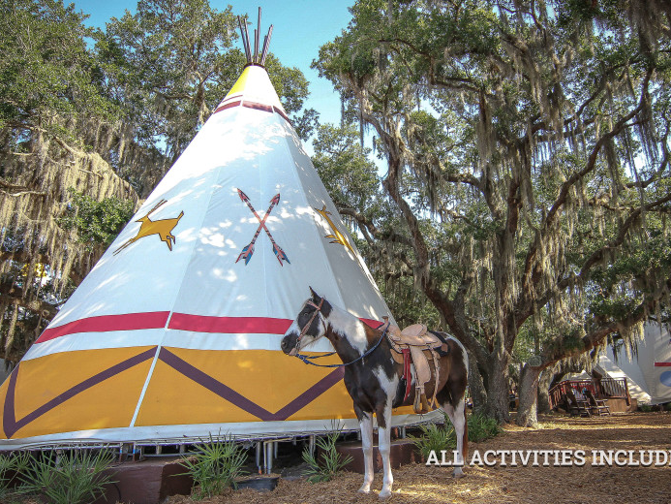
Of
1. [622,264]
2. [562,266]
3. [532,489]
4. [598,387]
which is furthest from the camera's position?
[598,387]

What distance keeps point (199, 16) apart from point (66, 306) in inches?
473

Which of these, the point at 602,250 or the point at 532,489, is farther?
the point at 602,250

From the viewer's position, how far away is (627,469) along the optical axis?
5.61m

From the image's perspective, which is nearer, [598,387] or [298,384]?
[298,384]

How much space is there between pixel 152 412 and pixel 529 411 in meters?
10.4

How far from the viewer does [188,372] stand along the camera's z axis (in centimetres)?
543

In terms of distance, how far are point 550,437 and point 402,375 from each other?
6.40 meters

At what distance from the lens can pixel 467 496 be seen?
428 centimetres

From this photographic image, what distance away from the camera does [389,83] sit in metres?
11.1

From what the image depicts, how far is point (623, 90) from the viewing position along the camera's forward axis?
9273 mm

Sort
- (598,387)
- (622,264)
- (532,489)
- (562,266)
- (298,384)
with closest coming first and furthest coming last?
(532,489) → (298,384) → (622,264) → (562,266) → (598,387)

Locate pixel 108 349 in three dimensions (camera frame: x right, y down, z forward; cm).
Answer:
(-296, 127, 560)

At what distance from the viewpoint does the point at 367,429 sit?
4.34 m

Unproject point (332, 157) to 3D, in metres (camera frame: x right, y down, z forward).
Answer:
(-0.12, -3.54, 16.22)

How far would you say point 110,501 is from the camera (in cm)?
414

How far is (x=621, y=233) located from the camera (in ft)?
34.7

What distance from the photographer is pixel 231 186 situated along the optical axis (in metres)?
7.92

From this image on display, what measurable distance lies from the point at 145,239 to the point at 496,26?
27.6 ft

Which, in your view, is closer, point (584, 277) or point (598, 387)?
point (584, 277)

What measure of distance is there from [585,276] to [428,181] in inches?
182

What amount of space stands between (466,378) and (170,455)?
12.3 ft

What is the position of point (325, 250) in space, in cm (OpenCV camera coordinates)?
(-17, -3, 760)
